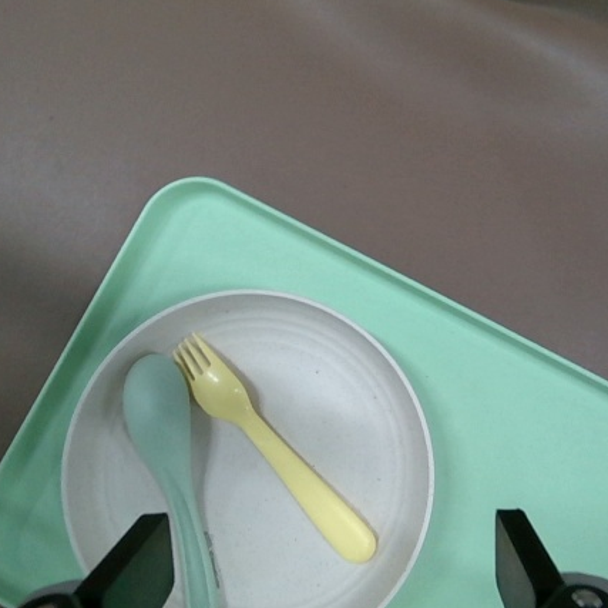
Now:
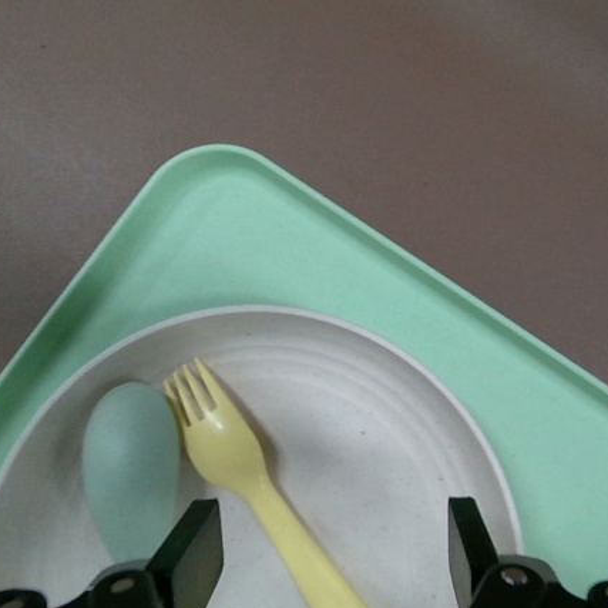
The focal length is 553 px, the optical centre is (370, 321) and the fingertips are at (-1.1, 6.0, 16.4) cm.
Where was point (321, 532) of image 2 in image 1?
[295, 443]
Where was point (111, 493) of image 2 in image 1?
[147, 430]
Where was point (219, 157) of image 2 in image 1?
[192, 186]
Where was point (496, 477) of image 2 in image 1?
[407, 391]
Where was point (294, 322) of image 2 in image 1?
[258, 299]
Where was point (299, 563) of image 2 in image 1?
[282, 465]
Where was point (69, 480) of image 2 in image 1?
[116, 426]
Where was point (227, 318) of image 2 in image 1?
[210, 302]
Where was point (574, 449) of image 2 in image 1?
[470, 367]
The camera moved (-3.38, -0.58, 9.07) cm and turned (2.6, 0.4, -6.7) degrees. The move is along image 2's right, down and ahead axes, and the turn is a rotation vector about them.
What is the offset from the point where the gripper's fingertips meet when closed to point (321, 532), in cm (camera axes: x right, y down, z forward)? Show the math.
Match in image 1: (295, 443)
Lens distortion: small
Corrected for the turn = (295, 443) rotated by (-2.6, -0.4, 6.7) degrees = (275, 460)
Shift in y = 460 − 532 = -72 px
Pixels from centre = 460 − 321 = 139 px
Depth = (focal length × move down − pixels from centre × move ahead) ÷ shift = (553 × (-0.58) − 139 × 9.07) ÷ (-72) = (-320.74 − 1260.73) ÷ (-72) = -1581.47 ÷ (-72) = 22.0 cm
Right of the camera = (x − centre x) × depth ÷ focal length = (321 − 370) × 22.0 ÷ 553 = -1.9 cm
Down from the camera = (y − centre y) × depth ÷ focal length = (532 − 321) × 22.0 ÷ 553 = 8.4 cm
Offset = (right, down, depth) − fingertips = (-1.9, 8.4, 22.0) − (-1.1, 6.0, 16.4) = (-0.8, 2.4, 5.6) cm
Between the fingers? no
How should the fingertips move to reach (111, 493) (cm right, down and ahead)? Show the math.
Match in image 1: (147, 430)
Lens distortion: small
Corrected for the turn = (147, 430) rotated by (-2.6, -0.4, 6.7) degrees = (128, 429)
Shift in y = 429 − 493 = -64 px
Pixels from centre = 429 − 321 = 108 px
Depth = (focal length × move down − pixels from centre × move ahead) ÷ shift = (553 × (-0.58) − 108 × 9.07) ÷ (-64) = (-320.74 − 979.56) ÷ (-64) = -1300.3 ÷ (-64) = 20.3 cm
Right of the camera = (x − centre x) × depth ÷ focal length = (111 − 370) × 20.3 ÷ 553 = -9.5 cm
Down from the camera = (y − centre y) × depth ÷ focal length = (493 − 321) × 20.3 ÷ 553 = 6.3 cm
Offset = (right, down, depth) − fingertips = (-9.5, 6.3, 20.3) − (-1.1, 6.0, 16.4) = (-8.4, 0.3, 3.9) cm
Between the fingers? no
